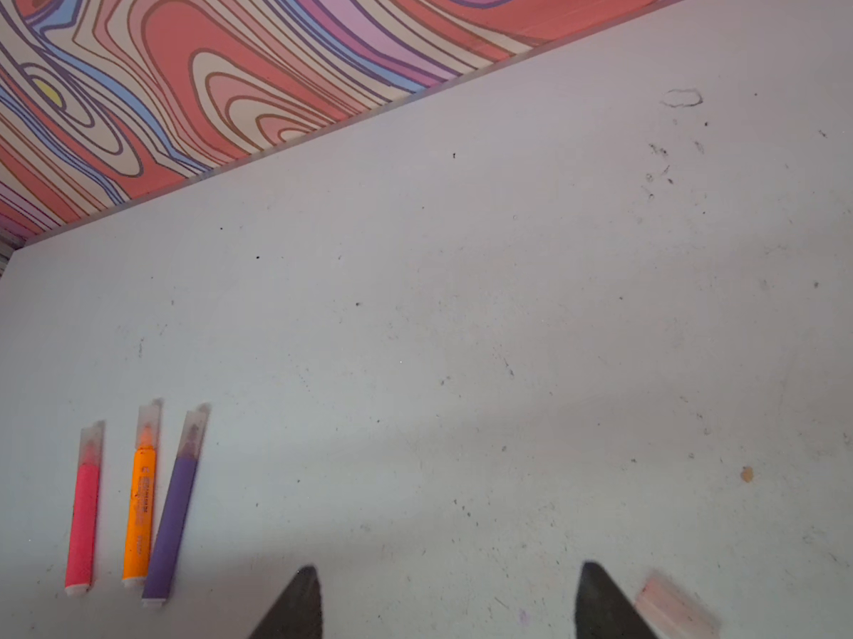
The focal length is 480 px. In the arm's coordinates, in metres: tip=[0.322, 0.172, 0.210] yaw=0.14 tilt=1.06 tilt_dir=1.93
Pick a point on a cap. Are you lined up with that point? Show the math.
Cap: pixel (675, 612)
Where the gripper would land if lowered vertically: (570, 614)
Error right in the picture ≈ 0.051 m
Error up in the picture ≈ 0.000 m
Picture right, in the arm's axes = (cos(yaw), sin(yaw)) = (cos(0.14), sin(0.14)) = (0.990, 0.140)
Picture up, in the arm's axes = (-sin(yaw), cos(yaw)) = (-0.140, 0.990)
Move = error right × picture right + error up × picture up = 0.051 × (0.990, 0.140) + 0.000 × (-0.140, 0.990) = (0.050, 0.007) m
Target = tip + move = (0.322, 0.172) + (0.050, 0.007) = (0.372, 0.179) m
Distance to move = √(0.050² + 0.007²) = 0.050 m
Lined up (within 0.02 m)? 0.050 ≥ 0.02, so no
